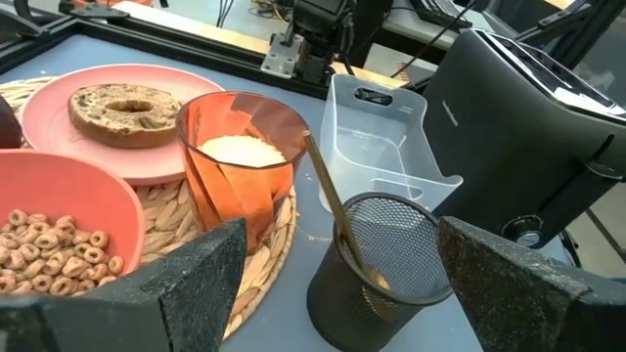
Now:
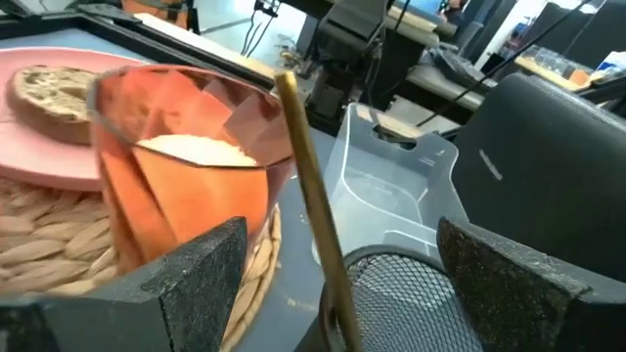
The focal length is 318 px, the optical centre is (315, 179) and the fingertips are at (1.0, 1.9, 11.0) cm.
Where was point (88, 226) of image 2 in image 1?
[164, 208]
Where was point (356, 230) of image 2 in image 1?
[350, 182]
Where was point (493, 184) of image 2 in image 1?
[453, 130]
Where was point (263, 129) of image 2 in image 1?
[278, 121]
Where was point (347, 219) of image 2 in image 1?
[341, 174]
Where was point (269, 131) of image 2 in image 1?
[282, 121]
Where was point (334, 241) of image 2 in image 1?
[336, 196]
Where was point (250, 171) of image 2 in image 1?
[281, 165]
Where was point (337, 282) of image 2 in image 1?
[342, 220]
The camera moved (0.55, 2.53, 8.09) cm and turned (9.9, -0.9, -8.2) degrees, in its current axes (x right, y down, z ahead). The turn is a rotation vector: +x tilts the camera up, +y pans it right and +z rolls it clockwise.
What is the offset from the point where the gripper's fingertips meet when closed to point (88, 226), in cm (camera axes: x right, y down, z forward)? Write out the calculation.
In image 1: (164, 208)
Lens distortion: small
Without the rotation = (164, 208) rotated by (-9.9, 0.9, 8.2) degrees = (160, 242)
Shift in x = 160 - 88 = 72 px
Pixels from centre = 160 - 315 = -155 px
Depth = (focal length · move right - pixels from centre · move ahead) / shift = (318 · 0.55 - (-155) · 8.09) / 72 = (174.9 - (-1253.95)) / 72 = 1428.85 / 72 = 19.8 cm
Right of the camera ≈ -14.4 cm
Down from the camera ≈ 3.0 cm
From the fingertips = (right, down, depth) - fingertips = (-14.4, 3.0, 19.8) - (1.0, 1.9, 11.0) = (-15.4, 1.1, 8.8) cm
Between the fingers? no
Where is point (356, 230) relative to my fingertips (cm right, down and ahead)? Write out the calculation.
In image 1: (350, 182)
Lens distortion: small
Without the rotation = (350, 182) rotated by (-9.9, 0.9, 8.2) degrees = (351, 243)
Shift in y = 243 - 230 = 13 px
Pixels from centre = 243 - 179 = 64 px
Depth = (focal length · move down - pixels from centre · move ahead) / shift = (318 · 2.53 - 64 · 8.09) / 13 = (804.54 - 517.76) / 13 = 286.78 / 13 = 22.1 cm
Right of the camera = (x - centre x) · depth / focal length = (356 - 315) · 22.1 / 318 = 2.8 cm
Down from the camera = (y - centre y) · depth / focal length = (230 - 179) · 22.1 / 318 = 3.5 cm
From the fingertips = (right, down, depth) - fingertips = (2.8, 3.5, 22.1) - (1.0, 1.9, 11.0) = (1.8, 1.6, 11.1) cm
Between the fingers? no
